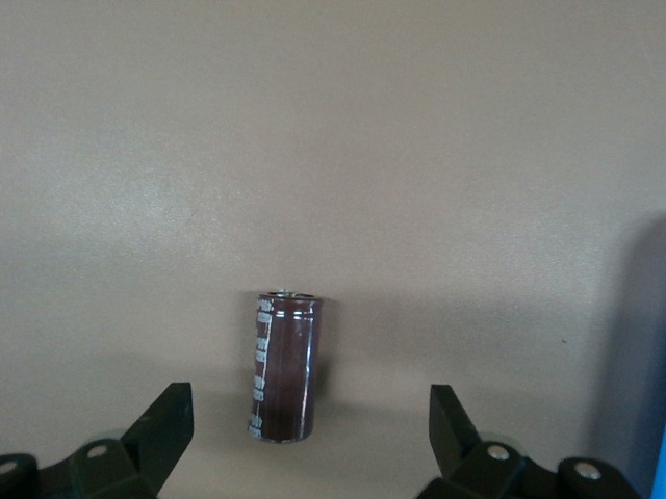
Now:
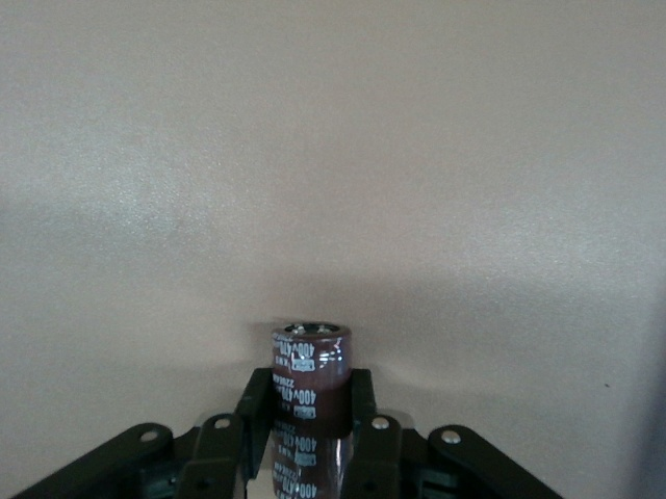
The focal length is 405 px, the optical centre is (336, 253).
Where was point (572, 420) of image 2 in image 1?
[536, 372]
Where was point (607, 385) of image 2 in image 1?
[564, 340]
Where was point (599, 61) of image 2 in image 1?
[543, 66]
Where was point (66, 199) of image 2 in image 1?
[100, 195]
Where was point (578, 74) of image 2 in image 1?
[525, 77]
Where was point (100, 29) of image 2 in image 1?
[126, 56]
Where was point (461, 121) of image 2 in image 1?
[428, 119]
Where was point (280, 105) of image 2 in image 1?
[276, 112]
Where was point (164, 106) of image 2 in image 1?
[180, 116]
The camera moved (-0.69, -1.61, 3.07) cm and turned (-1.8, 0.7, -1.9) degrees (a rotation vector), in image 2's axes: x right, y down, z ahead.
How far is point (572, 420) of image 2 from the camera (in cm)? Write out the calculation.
Same point in image 1: (536, 372)
Lens distortion: small
Without the rotation = (536, 372) rotated by (1.8, -0.7, 1.9) degrees = (524, 364)
Parallax in y = 364 - 420 = -56 px
Pixels from centre = 364 - 253 = 111 px
Depth = (focal length × move down - pixels from centre × move ahead) / parallax = (405 × (-1.61) - 111 × 3.07) / (-56) = (-652.05 - 340.77) / (-56) = -992.82 / (-56) = 17.7 cm
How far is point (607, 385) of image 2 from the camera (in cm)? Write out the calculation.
Same point in image 1: (564, 340)
Lens distortion: small
Without the rotation = (564, 340) rotated by (1.8, -0.7, 1.9) degrees = (553, 334)
Parallax in x = 553 - 607 = -54 px
Pixels from centre = 553 - 336 = 217 px
Depth = (focal length × move right - pixels from centre × move ahead) / parallax = (405 × (-0.69) - 217 × 3.07) / (-54) = (-279.45 - 666.19) / (-54) = -945.64 / (-54) = 17.5 cm
